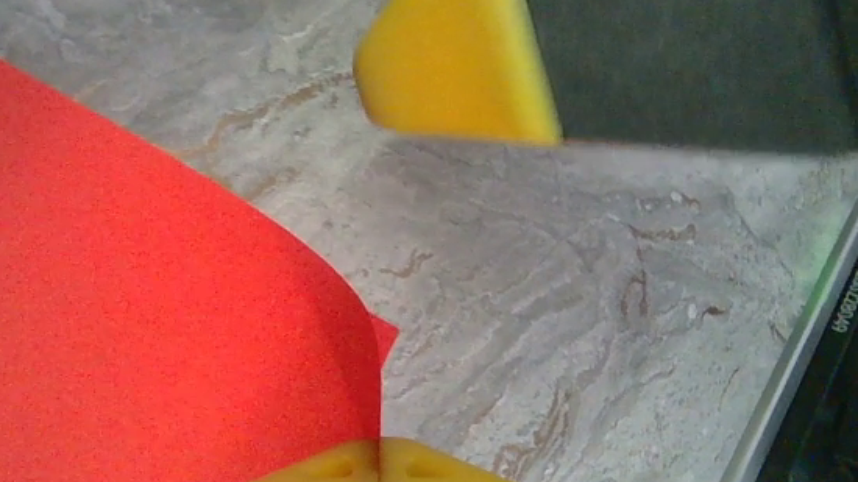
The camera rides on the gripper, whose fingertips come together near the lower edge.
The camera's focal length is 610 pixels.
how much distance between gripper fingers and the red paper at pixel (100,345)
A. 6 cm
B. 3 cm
A
